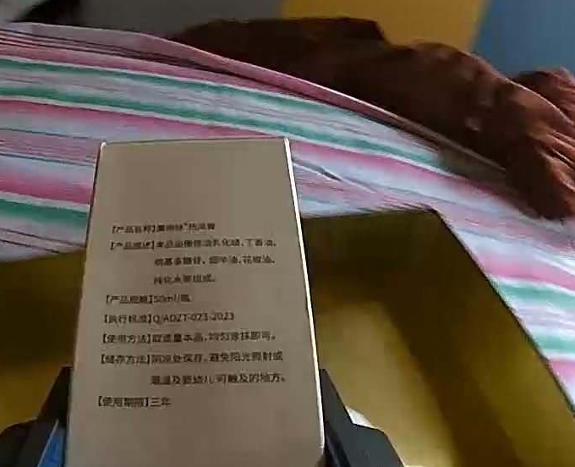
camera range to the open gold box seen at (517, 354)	10.0 inches
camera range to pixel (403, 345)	11.5 inches
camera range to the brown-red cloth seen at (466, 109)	18.2 inches
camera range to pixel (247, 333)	4.1 inches
